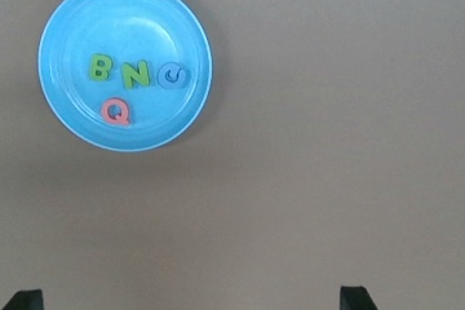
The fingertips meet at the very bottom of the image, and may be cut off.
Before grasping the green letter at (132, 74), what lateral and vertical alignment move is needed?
You'd go 93 millimeters to the left and 57 millimeters up.
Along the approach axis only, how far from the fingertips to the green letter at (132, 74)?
I'd say 431 millimeters.
